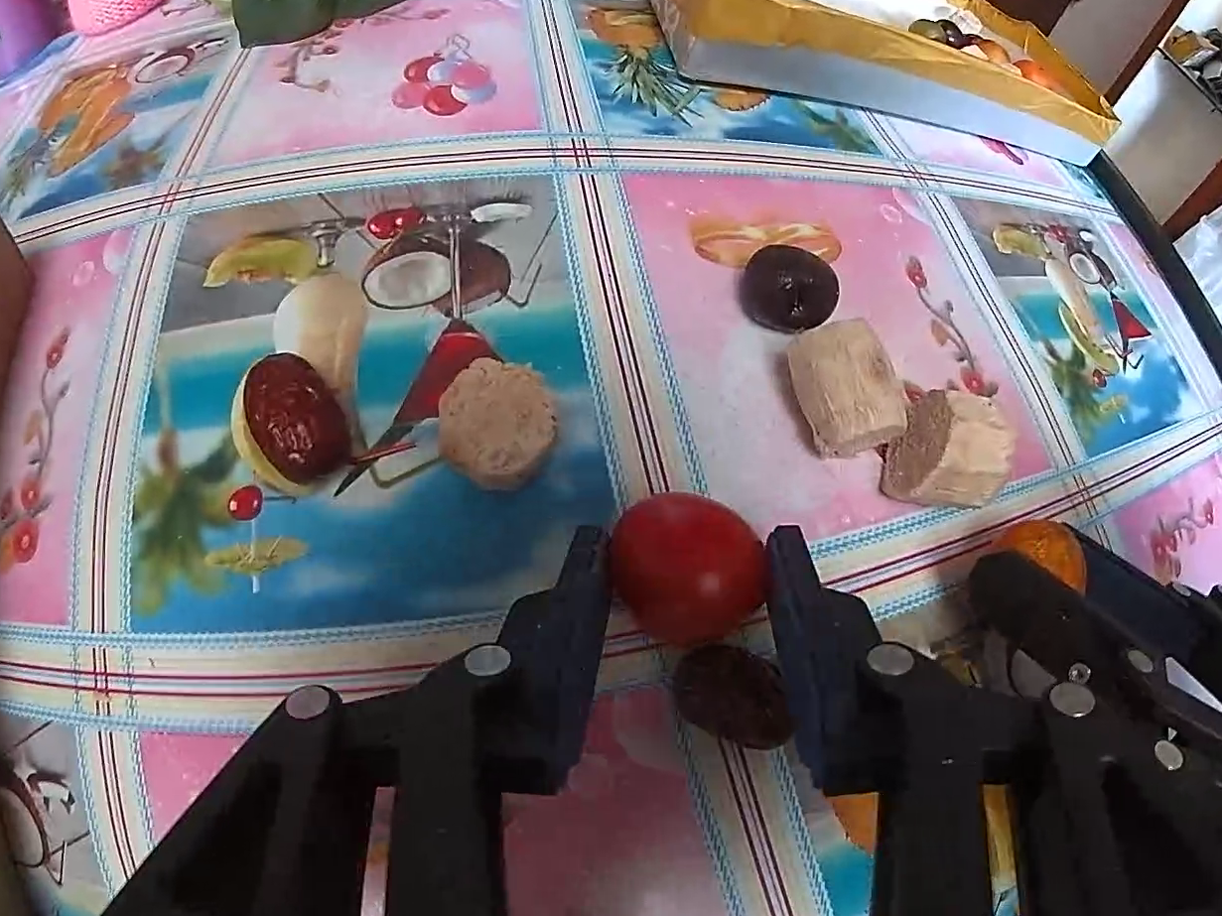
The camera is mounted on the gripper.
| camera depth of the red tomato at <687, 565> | 107 mm |
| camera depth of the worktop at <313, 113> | 175 mm |
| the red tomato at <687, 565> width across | 28 mm |
